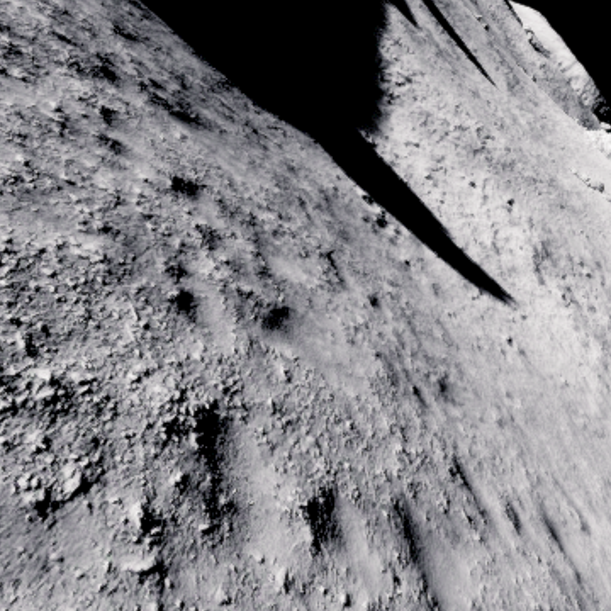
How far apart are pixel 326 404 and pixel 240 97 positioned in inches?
389

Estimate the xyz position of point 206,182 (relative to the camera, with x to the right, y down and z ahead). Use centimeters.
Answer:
(-123, -156, 720)

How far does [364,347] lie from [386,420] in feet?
4.80

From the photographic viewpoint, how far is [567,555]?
7125mm

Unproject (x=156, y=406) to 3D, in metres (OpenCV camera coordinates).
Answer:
(-0.90, 0.63, 3.43)

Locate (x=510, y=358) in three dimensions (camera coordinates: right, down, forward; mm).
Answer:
(5547, 1452, 14131)

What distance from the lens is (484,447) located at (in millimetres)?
8102

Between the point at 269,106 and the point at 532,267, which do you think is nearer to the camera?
the point at 269,106

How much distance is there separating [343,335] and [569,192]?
4616cm

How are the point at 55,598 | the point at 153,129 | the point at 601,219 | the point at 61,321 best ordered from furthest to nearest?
the point at 601,219, the point at 153,129, the point at 61,321, the point at 55,598

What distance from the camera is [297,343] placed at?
5.72m

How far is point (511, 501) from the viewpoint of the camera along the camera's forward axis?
718cm

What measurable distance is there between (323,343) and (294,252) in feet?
7.05

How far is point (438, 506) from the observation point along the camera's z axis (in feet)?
17.7

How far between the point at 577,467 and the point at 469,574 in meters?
7.79

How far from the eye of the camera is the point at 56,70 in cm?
606

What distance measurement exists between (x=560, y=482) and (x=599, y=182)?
5523 cm

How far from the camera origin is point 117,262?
4.30 m

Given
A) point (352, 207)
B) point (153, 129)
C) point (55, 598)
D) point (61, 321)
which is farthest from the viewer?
point (352, 207)

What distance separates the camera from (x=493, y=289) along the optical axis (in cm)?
1937

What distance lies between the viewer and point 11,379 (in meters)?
2.81

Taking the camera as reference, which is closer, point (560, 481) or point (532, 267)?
point (560, 481)

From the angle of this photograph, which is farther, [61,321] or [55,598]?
[61,321]
